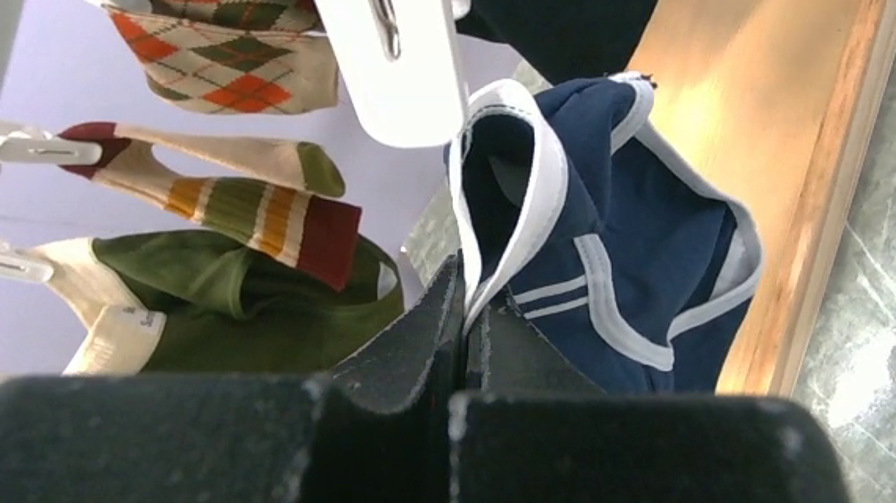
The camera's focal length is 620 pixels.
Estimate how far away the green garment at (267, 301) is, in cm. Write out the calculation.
Actual size ~ 19.3 cm
Edges: (140, 301), (403, 301)
Size in pixels = 403 - 140 = 263 px
Distance from the camera = focal length * actual size / size in pixels = 620 * 19.3 / 263 = 45.5 cm
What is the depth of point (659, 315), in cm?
20.2
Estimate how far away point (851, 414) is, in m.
0.416
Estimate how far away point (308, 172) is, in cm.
42.5
